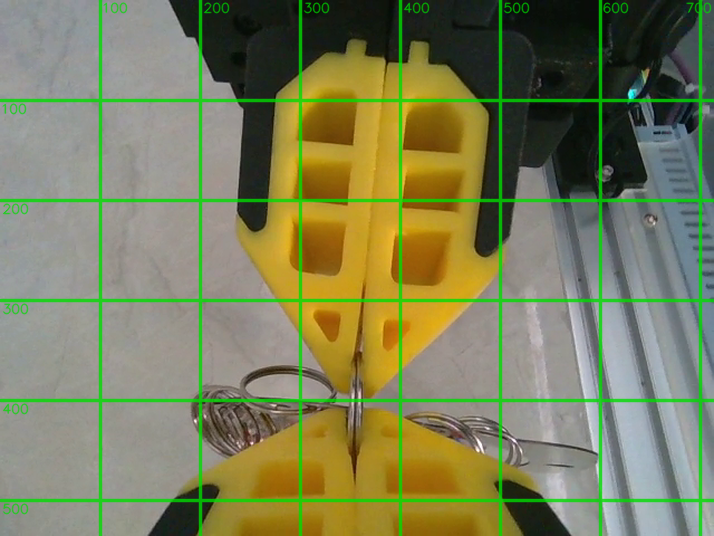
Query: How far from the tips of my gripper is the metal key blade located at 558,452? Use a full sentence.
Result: Distance from the claw tips to the metal key blade located at 558,452 is estimated at 9.7 inches.
